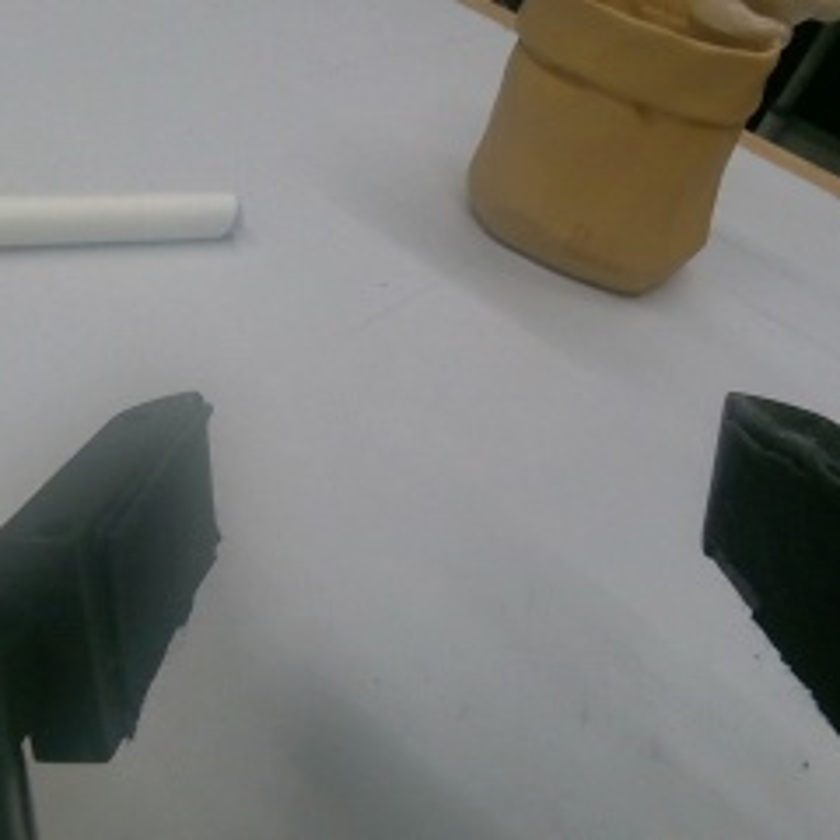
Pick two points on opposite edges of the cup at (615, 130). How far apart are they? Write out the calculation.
Real span ≈ 7.2 cm
Edges: (497, 91), (722, 166)
Span in pixels = sqrt((722 - 497)^2 + (166 - 91)^2) = 237 px
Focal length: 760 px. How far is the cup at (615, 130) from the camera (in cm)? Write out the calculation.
Depth = focal length * real span / span in pixels = 760 * 7.2 / 237 = 23.1 cm
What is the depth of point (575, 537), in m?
0.17
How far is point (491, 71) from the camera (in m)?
0.37
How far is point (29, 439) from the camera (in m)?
0.15
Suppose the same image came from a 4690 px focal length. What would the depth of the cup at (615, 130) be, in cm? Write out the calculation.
Depth = focal length * real span / span in pixels = 4690 * 7.2 / 237 = 142.5 cm
